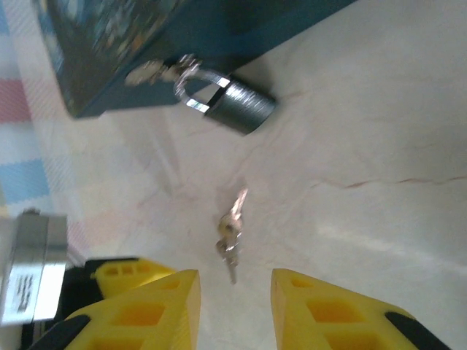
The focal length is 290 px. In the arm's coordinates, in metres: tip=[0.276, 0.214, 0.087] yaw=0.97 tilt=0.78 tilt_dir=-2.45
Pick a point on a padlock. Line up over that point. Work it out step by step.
Padlock: at (234, 109)
Going straight down, the gripper lands at: (339, 214)
Error right in the picture ≈ -0.049 m
Error up in the picture ≈ 0.052 m
Picture right, in the arm's axes = (cos(yaw), sin(yaw)) = (cos(0.97), sin(0.97)) = (0.565, 0.825)
Picture up, in the arm's axes = (-sin(yaw), cos(yaw)) = (-0.825, 0.565)
Move = error right · picture right + error up · picture up = -0.049 · (0.565, 0.825) + 0.052 · (-0.825, 0.565) = (-0.071, -0.011) m
New position = tip + move = (0.276, 0.214) + (-0.071, -0.011) = (0.205, 0.203) m
Length of the move = √((-0.071)² + (-0.011)²) = 0.072 m
Lined up already (within 0.02 m)? 0.072 ≥ 0.02, so no
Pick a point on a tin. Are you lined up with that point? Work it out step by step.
Tin: at (219, 36)
Going straight down, the gripper lands at: (339, 214)
Error right in the picture ≈ -0.033 m
Error up in the picture ≈ 0.082 m
Picture right, in the arm's axes = (cos(yaw), sin(yaw)) = (cos(0.97), sin(0.97)) = (0.565, 0.825)
Picture up, in the arm's axes = (-sin(yaw), cos(yaw)) = (-0.825, 0.565)
Move = error right · picture right + error up · picture up = -0.033 · (0.565, 0.825) + 0.082 · (-0.825, 0.565) = (-0.086, 0.019) m
New position = tip + move = (0.276, 0.214) + (-0.086, 0.019) = (0.190, 0.233) m
Length of the move = √((-0.086)² + 0.019²) = 0.088 m
Lined up (within 0.02 m)? 0.088 ≥ 0.02, so no
